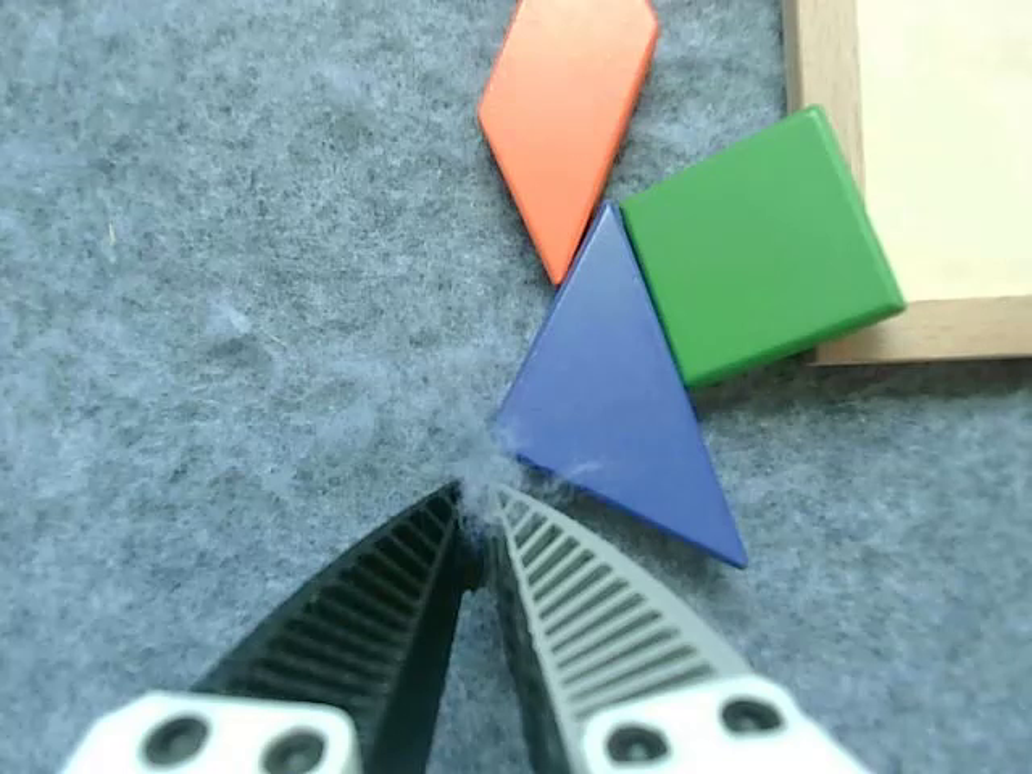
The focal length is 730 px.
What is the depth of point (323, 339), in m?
0.136
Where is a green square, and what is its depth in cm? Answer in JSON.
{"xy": [758, 242], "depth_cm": 11.4}
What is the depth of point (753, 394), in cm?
13.0
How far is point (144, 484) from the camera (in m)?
0.137
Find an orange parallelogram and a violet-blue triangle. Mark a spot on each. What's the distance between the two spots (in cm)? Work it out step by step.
Orange parallelogram: at (566, 113), depth ≈ 12.6 cm
Violet-blue triangle: at (623, 403), depth ≈ 12.0 cm
Difference in the image plane ≈ 5.1 cm
Depth difference = 12.6 − 12.0 = 0.6 cm
Distance = √(difference in the image plane² + depth difference²) = √(5.1² + 0.6²) = 5.1 cm
